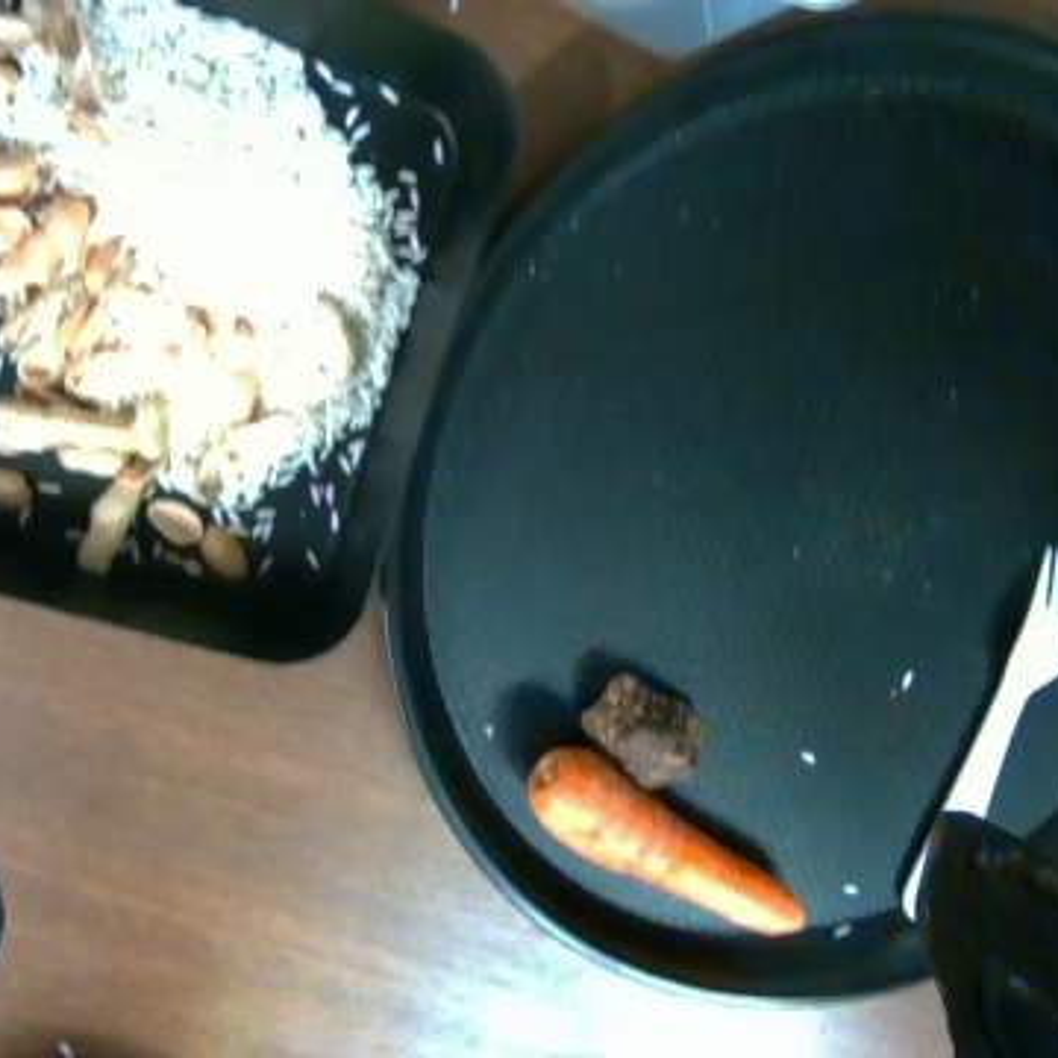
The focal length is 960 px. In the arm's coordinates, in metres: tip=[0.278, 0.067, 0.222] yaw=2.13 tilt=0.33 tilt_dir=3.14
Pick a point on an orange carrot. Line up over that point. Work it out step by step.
Orange carrot: pixel (618, 827)
Going straight down, the gripper lands at: (337, 509)
Gap right in the picture ≈ 0.097 m
Gap up in the picture ≈ -0.113 m
Picture right, in the arm's axes = (cos(yaw), sin(yaw)) = (cos(2.13), sin(2.13)) = (-0.531, 0.848)
Picture up, in the arm's axes = (-sin(yaw), cos(yaw)) = (-0.848, -0.531)
Move = gap right · picture right + gap up · picture up = 0.097 · (-0.531, 0.848) + (-0.113) · (-0.848, -0.531) = (0.044, 0.142) m
Target = tip + move = (0.278, 0.067) + (0.044, 0.142) = (0.322, 0.209) m
Length of the move = √(0.044² + 0.142²) = 0.149 m
Lined up before the move (within 0.02 m)? 0.149 ≥ 0.02, so no
